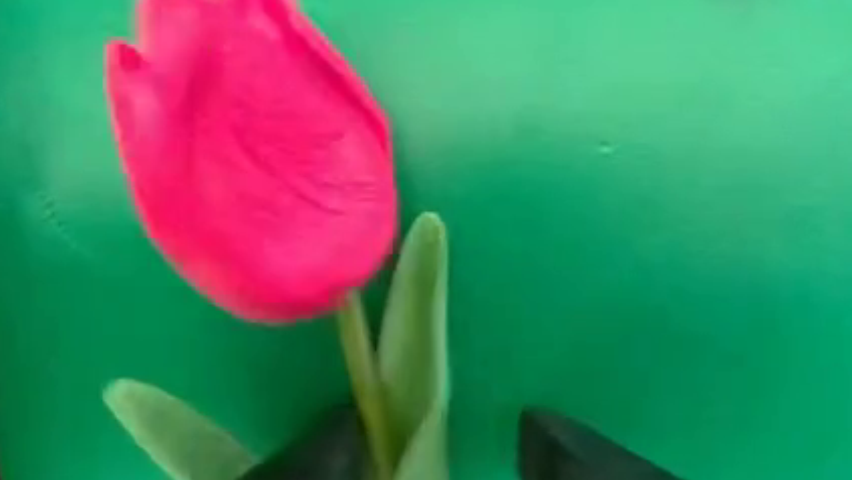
**Question:** Pushing it toward the image centre, which direction does the red tulip at <250, 122> go: left or right?
A. left
B. right
**Answer:** B

**Question:** Sweeping upward from the bottom border of the picture, would the stem at <353, 327> be reached after the red tulip at <250, 122>?
A. no
B. yes
**Answer:** A

